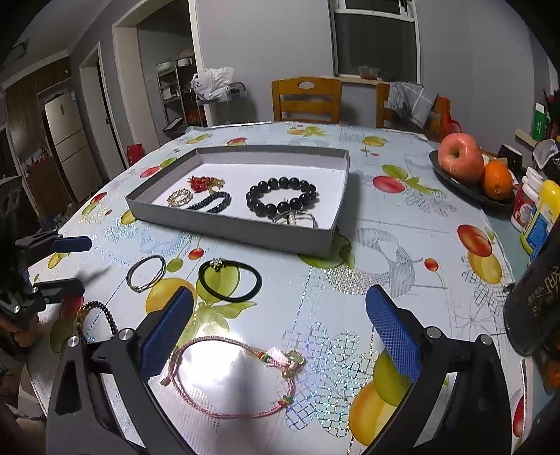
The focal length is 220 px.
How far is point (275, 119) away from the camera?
1.203 metres

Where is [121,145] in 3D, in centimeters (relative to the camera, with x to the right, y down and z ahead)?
(-197.5, -106.8, 204.0)

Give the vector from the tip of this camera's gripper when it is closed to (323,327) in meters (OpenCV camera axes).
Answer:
(0.033, 0.036, 0.017)

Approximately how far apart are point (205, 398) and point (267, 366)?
0.165 feet

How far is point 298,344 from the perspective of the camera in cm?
13.8

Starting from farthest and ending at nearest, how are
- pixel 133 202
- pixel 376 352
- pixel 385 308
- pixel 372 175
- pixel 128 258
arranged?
1. pixel 372 175
2. pixel 133 202
3. pixel 128 258
4. pixel 376 352
5. pixel 385 308

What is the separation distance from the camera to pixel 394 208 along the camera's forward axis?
248 mm

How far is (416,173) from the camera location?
320 millimetres

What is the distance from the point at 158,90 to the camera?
191.8 centimetres

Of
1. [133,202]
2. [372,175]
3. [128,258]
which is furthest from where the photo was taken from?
[372,175]

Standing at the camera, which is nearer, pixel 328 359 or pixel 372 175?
pixel 328 359

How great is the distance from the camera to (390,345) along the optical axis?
7.8 centimetres

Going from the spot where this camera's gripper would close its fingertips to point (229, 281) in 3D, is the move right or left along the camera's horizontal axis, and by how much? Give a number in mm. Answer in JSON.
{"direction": "left", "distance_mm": 44}

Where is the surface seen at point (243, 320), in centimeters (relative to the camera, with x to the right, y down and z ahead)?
(-2.7, 7.1, 15.6)

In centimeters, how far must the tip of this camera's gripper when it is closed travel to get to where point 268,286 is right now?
5.3

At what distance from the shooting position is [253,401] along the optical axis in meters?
0.106

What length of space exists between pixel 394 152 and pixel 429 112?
0.783 m

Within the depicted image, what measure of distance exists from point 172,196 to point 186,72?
99.95 inches

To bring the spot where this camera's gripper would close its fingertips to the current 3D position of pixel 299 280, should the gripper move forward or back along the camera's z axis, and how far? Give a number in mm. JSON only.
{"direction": "forward", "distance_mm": 53}

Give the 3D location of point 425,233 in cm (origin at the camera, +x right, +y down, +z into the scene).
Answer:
(17.1, 0.4, 20.8)

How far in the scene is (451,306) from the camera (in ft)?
0.442

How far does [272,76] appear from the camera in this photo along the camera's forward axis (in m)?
1.116

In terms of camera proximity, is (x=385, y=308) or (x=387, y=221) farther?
(x=387, y=221)

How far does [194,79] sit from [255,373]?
1480mm

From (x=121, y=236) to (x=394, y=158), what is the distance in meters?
0.500

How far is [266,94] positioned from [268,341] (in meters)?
1.445

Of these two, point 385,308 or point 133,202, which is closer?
point 385,308
